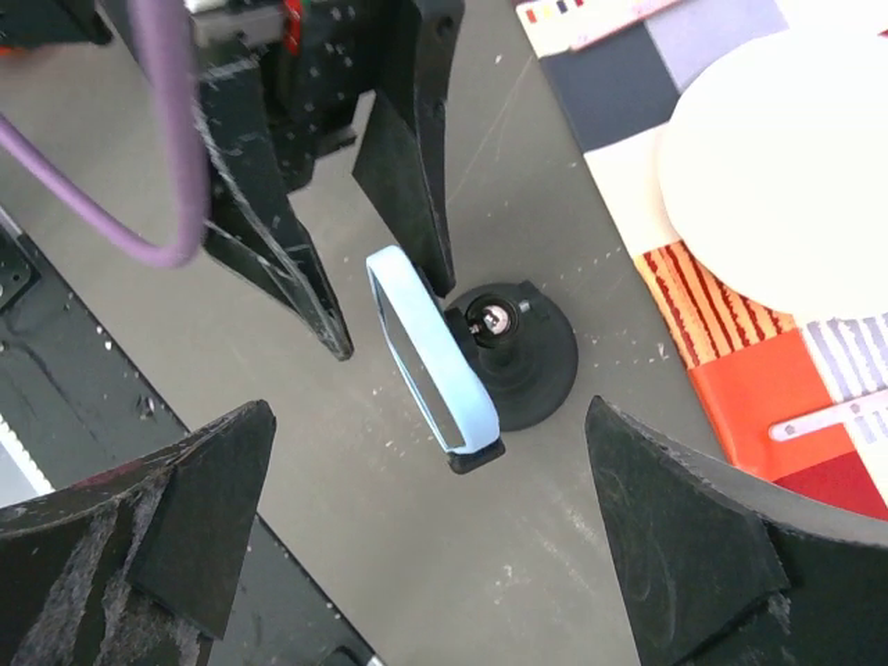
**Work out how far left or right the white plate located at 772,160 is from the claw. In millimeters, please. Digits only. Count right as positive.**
243

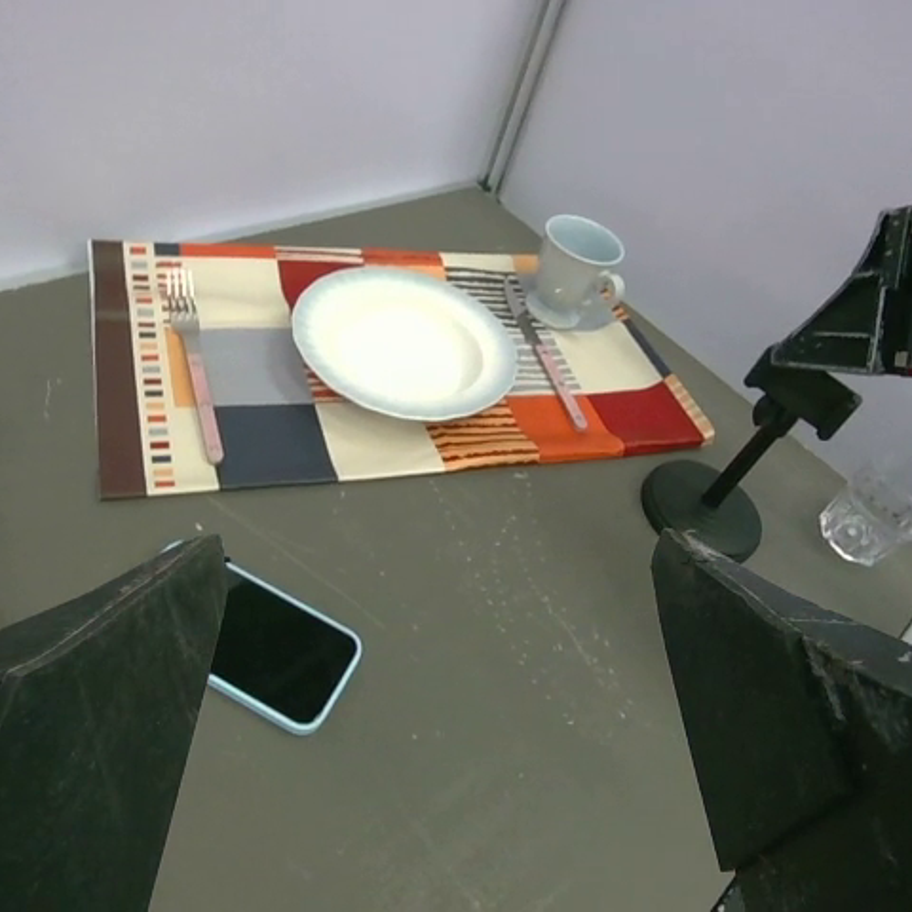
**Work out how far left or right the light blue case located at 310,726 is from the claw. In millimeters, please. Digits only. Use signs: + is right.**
-76

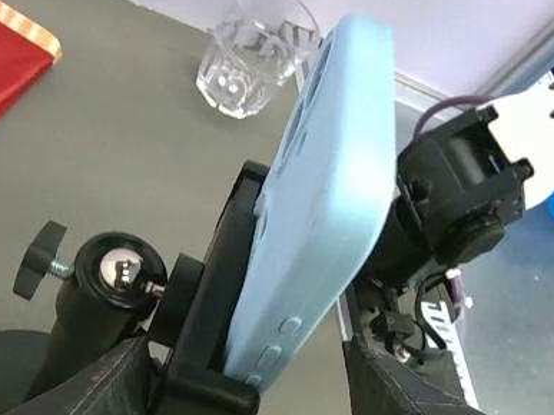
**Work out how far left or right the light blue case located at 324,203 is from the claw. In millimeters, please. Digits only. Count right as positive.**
12

